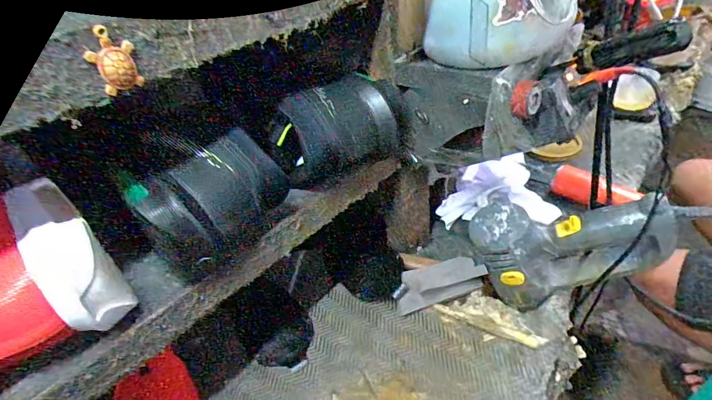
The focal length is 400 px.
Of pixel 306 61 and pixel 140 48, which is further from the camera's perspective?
pixel 306 61

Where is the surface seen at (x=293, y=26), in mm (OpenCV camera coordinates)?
(-48, -134, 310)

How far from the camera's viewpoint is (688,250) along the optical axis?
0.67 meters

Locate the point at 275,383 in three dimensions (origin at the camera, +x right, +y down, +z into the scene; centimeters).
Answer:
(-9.0, 20.8, 45.3)

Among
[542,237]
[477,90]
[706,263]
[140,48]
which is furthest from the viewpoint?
[706,263]

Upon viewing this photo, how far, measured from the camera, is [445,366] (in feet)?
1.49

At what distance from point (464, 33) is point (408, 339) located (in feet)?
1.13

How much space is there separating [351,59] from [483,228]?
0.822 ft

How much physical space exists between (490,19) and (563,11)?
0.276 feet

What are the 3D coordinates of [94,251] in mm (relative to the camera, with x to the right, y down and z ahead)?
(-171, 34, 262)

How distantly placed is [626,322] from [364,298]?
36.25 inches

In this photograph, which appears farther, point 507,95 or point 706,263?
point 706,263

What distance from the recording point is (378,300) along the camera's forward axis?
537 mm

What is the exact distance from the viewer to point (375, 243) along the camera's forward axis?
572 mm

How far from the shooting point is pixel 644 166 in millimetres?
656

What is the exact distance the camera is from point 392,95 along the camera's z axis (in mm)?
419

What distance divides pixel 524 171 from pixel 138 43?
595 mm

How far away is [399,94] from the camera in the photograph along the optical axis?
419 millimetres

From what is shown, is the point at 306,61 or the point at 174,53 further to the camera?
the point at 306,61

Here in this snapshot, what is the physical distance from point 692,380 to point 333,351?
966 millimetres

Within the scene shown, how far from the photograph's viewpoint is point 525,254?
46.1 cm

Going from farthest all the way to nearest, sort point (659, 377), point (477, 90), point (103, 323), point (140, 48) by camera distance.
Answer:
1. point (659, 377)
2. point (477, 90)
3. point (103, 323)
4. point (140, 48)

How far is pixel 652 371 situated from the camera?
3.233 ft
